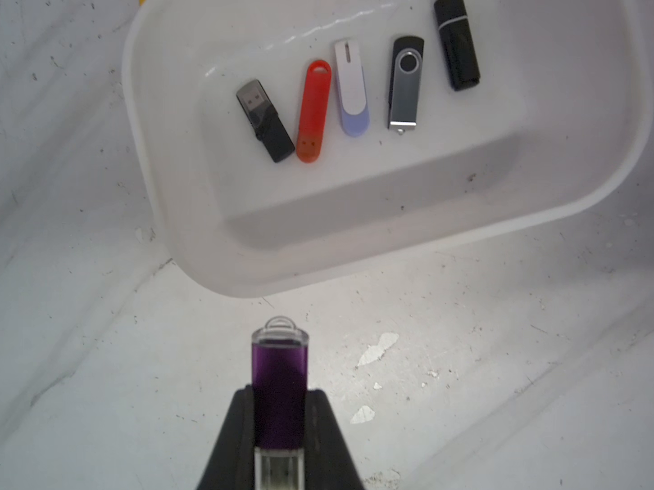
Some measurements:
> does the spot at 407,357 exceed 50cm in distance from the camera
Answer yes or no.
no
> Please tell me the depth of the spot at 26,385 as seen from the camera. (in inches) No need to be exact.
9in
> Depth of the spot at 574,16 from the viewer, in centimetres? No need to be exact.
20cm
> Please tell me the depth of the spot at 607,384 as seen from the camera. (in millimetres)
236mm
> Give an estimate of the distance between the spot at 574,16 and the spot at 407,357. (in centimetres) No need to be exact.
22cm
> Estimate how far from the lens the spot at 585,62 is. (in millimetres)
197mm
